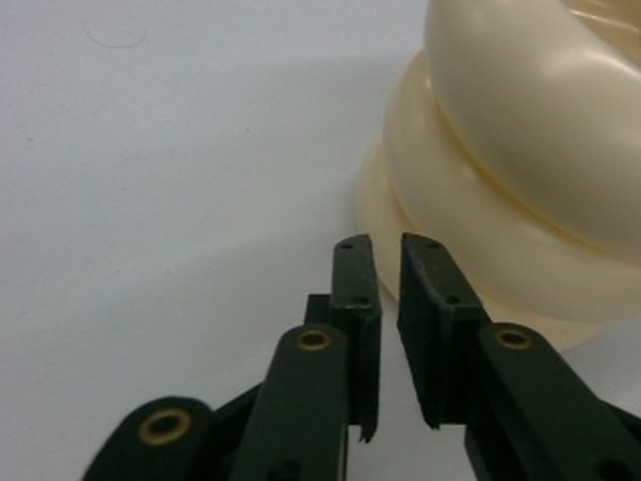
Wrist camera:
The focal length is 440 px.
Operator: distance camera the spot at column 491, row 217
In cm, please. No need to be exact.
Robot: Roughly 10cm from the viewpoint.
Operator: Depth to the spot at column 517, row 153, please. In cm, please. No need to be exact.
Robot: Somewhere near 9cm.
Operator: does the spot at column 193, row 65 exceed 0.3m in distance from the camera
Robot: no
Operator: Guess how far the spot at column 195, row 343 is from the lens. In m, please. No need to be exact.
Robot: 0.14m, roughly.
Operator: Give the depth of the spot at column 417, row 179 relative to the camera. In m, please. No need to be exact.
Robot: 0.11m.
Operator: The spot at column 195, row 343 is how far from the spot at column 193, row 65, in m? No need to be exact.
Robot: Roughly 0.13m in a straight line.
